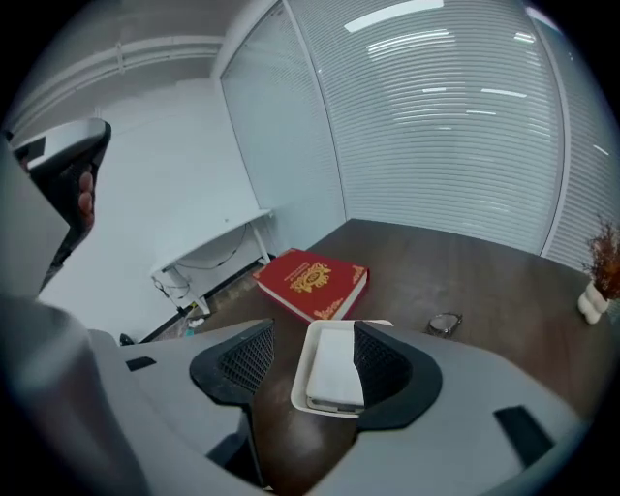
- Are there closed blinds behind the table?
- Yes, there are closed blinds behind the table.
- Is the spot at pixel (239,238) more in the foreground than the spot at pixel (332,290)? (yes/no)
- no
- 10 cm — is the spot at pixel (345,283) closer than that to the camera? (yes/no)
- no
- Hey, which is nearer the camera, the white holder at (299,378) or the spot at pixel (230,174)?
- the white holder at (299,378)
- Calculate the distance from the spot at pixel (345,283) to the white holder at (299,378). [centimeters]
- approx. 20.0 cm
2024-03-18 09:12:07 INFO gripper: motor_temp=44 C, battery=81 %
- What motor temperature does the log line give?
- The log line gives a motor temperature of 44 C.
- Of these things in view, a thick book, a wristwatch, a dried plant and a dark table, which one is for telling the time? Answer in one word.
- Wristwatch
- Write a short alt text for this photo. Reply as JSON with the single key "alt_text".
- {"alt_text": "Fisheye view of a gripper over a dark table with several objects on it, in a white-walled room"}
